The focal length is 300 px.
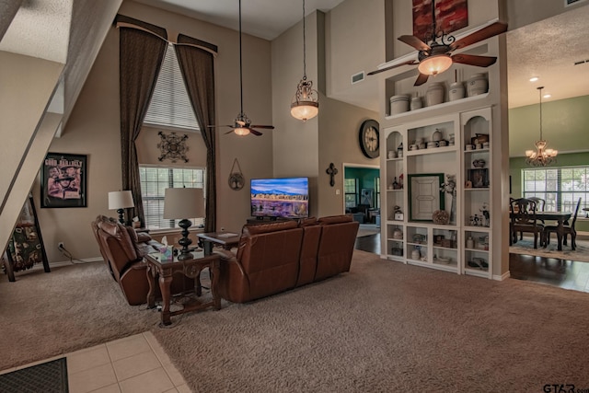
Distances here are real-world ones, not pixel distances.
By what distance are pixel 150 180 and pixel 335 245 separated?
4.54 m

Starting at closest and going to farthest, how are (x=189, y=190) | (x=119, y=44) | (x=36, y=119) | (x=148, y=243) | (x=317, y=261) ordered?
(x=36, y=119) < (x=189, y=190) < (x=317, y=261) < (x=148, y=243) < (x=119, y=44)

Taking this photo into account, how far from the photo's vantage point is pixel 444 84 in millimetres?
4973

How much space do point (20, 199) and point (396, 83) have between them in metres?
6.18

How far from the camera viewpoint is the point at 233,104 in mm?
7547

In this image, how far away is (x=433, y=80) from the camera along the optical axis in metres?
5.08

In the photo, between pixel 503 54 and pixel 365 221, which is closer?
pixel 503 54

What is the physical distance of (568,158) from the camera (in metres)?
8.50

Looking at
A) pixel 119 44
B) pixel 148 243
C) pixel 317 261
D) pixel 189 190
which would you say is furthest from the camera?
pixel 119 44

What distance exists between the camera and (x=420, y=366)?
2242 mm

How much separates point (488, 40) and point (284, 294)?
4.60 m

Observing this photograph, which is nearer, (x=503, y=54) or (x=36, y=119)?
(x=36, y=119)

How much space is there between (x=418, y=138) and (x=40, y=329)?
19.1ft

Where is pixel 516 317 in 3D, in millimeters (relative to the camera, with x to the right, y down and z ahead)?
(2268, 1240, 3043)

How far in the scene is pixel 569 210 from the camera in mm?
8664

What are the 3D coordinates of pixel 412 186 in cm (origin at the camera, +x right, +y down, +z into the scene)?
(215, -18, 542)

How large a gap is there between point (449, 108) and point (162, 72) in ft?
19.3

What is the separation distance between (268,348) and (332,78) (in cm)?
611

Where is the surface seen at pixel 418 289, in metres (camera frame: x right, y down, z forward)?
(1.63, 1.22, 3.91)

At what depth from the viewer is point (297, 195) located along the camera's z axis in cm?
685

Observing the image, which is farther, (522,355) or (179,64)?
(179,64)

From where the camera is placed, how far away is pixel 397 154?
18.4ft

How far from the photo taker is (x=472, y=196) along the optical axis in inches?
188
